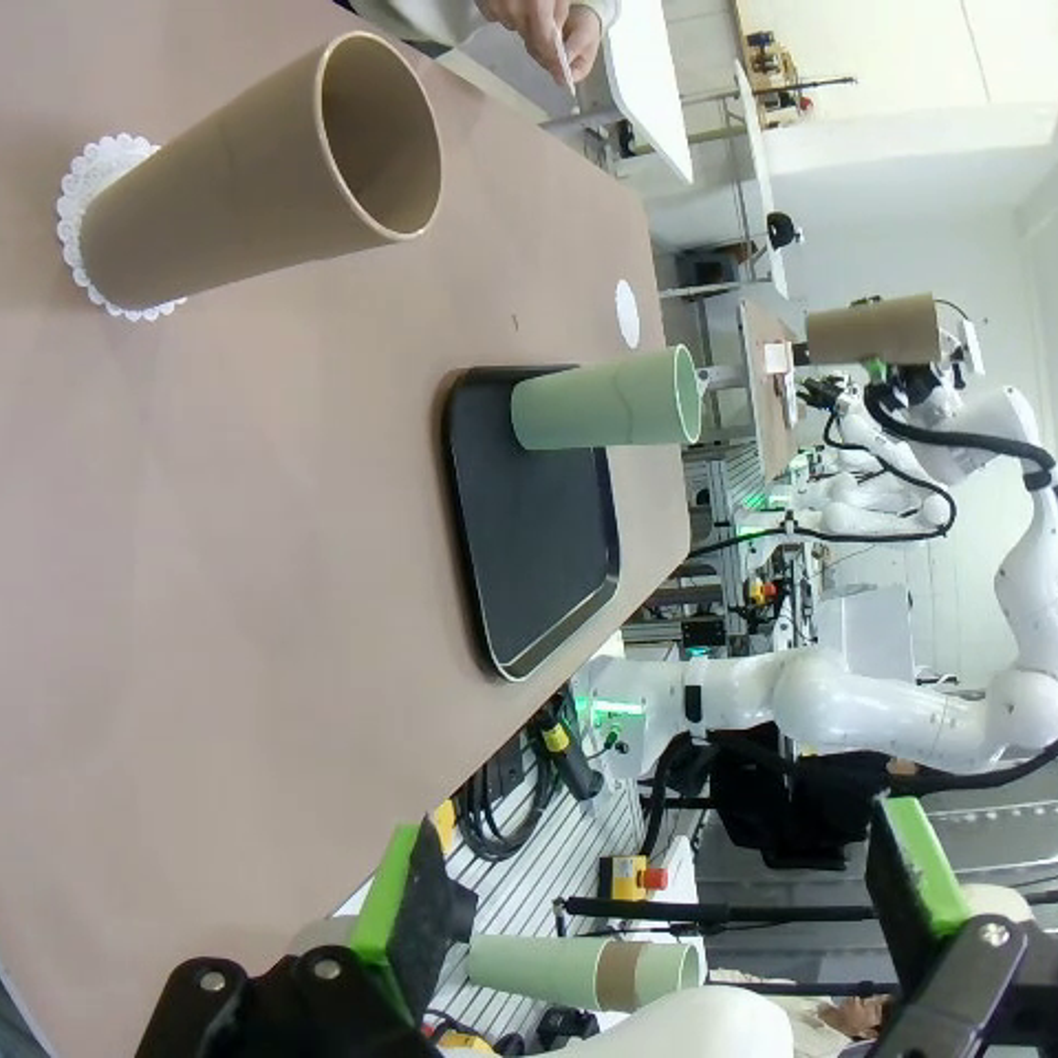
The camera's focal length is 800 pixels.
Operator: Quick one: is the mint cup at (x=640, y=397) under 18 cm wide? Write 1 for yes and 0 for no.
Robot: 1
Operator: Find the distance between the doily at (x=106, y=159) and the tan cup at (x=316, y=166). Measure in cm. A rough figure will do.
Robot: 17
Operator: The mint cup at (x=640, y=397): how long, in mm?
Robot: 170
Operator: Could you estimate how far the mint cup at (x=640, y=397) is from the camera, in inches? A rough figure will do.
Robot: 26
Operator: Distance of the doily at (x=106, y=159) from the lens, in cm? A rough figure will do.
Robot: 29
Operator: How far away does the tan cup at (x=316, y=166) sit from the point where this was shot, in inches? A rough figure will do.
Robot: 9
